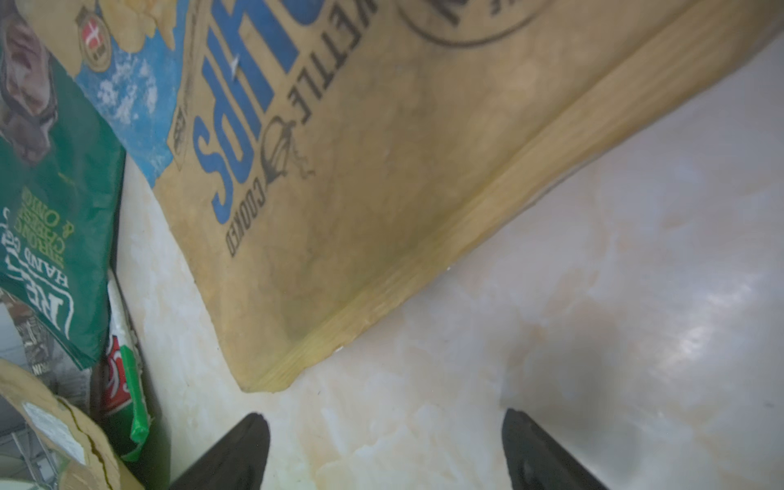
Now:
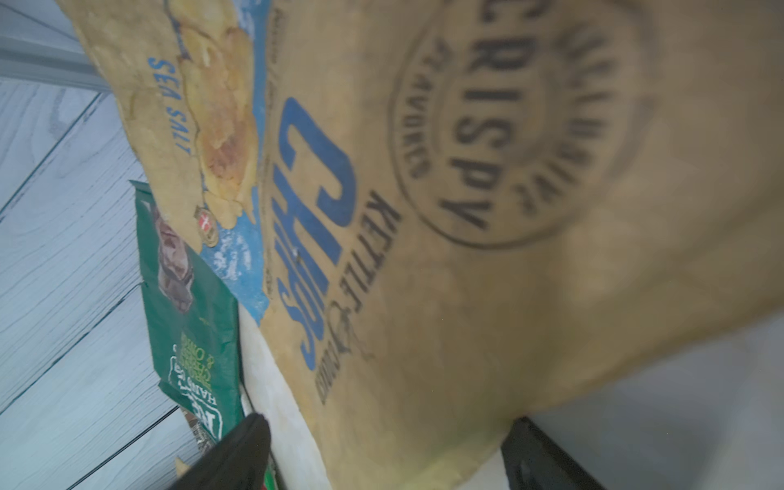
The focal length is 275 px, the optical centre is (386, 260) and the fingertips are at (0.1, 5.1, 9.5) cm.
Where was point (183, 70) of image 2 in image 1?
out of view
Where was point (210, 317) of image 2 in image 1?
[78, 173]
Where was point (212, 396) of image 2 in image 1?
[64, 275]
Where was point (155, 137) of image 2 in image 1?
out of view
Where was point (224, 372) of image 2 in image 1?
[89, 245]
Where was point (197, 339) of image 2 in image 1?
[50, 199]
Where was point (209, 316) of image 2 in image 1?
[75, 172]
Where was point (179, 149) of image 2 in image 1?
out of view
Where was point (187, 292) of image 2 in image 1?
[42, 135]
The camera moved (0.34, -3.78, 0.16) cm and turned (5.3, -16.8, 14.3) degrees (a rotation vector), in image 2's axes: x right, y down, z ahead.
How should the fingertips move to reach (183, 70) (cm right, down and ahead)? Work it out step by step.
In image 1: out of view, so can't triangulate
Estimated depth ≈ 13.8 cm
Right of the camera ≈ -10.2 cm
Down from the camera ≈ -8.9 cm
Offset = (right, down, depth) - fingertips = (-10.2, -8.9, 13.8) - (0.1, 5.1, 9.5) = (-10.3, -14.0, 4.3) cm
Is that point where the fingertips would close? no
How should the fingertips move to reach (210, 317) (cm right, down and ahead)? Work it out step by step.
In image 1: (78, 173)
Lens distortion: small, but non-square pixels can throw off triangulation
Estimated depth ≈ 24.7 cm
Right of the camera ≈ -15.8 cm
Down from the camera ≈ 4.8 cm
Offset = (right, down, depth) - fingertips = (-15.8, 4.8, 24.7) - (0.1, 5.1, 9.5) = (-15.9, -0.3, 15.2) cm
Is that point where the fingertips would close? no
